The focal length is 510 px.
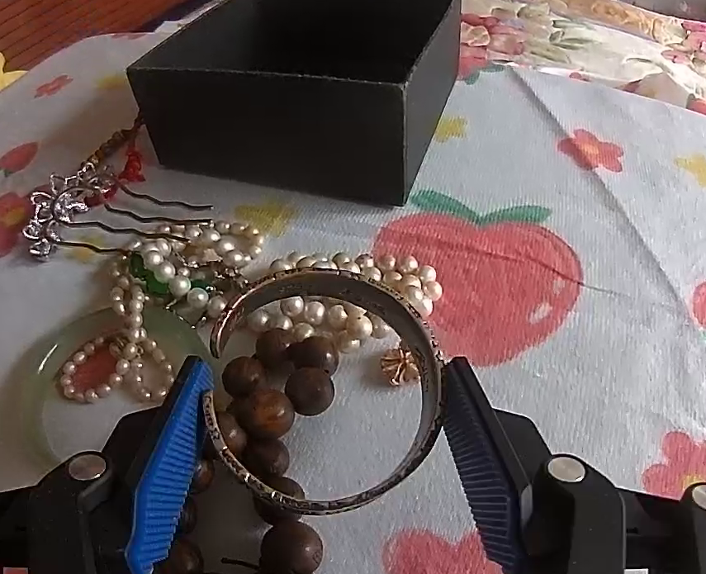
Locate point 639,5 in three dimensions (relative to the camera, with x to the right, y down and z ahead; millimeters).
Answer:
(1120, -1040, 1499)

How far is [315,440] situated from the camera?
144mm

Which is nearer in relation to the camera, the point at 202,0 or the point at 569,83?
the point at 569,83

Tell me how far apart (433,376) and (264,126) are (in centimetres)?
12.6

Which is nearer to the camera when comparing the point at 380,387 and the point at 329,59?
the point at 380,387

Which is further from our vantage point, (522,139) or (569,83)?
(569,83)

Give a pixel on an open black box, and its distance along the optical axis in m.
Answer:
(296, 92), 0.175 m

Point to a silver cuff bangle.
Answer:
(338,389)

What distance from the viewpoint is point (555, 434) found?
139 millimetres

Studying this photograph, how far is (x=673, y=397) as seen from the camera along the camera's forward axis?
14.1cm

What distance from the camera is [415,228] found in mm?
197

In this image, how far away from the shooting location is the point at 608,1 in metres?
1.020

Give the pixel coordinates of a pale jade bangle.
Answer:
[82, 389]

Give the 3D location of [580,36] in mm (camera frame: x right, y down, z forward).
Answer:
(506, -531, 932)

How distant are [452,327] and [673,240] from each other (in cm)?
10.9

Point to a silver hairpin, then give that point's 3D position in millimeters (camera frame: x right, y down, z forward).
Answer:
(65, 207), at (-143, -37, 223)

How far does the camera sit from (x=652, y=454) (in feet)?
0.425

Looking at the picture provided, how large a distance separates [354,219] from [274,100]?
5.7 cm

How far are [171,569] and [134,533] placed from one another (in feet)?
0.176

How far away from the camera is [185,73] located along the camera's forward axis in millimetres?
186

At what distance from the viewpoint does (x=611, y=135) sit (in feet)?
0.764
